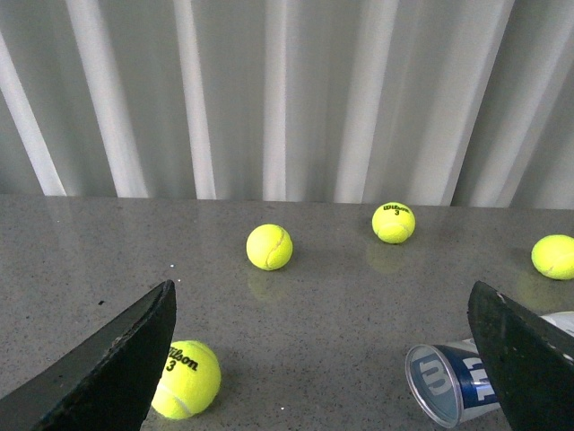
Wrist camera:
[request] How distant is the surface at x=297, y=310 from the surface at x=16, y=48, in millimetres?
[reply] 583 millimetres
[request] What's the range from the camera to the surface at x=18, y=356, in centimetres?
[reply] 38 centimetres
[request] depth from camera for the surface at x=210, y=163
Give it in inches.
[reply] 26 inches
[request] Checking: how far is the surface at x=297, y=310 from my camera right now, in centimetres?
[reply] 47 centimetres
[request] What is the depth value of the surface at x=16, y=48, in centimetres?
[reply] 55 centimetres
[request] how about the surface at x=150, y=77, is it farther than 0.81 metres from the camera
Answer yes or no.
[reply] no
